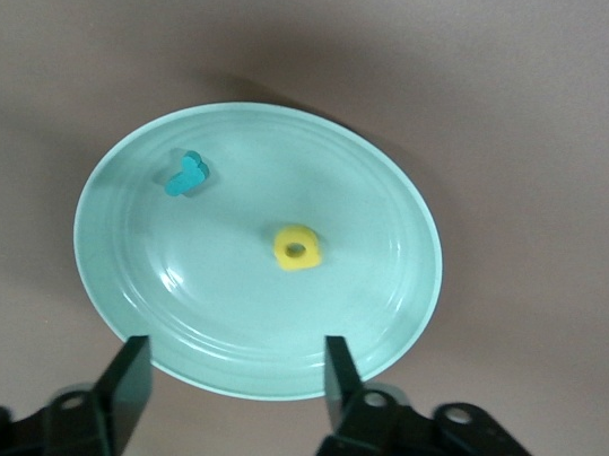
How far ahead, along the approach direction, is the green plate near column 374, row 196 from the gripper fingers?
6.4 cm.
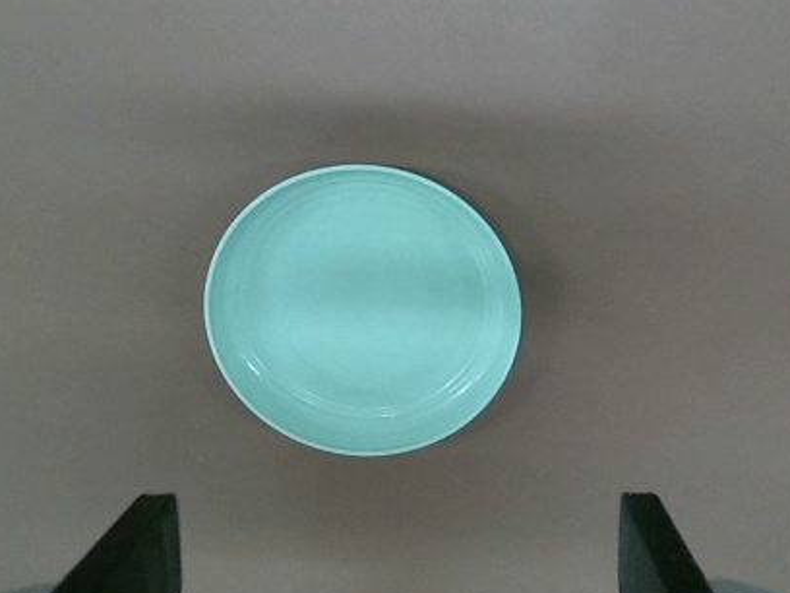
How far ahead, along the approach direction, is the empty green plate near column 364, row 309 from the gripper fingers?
32.3 cm.
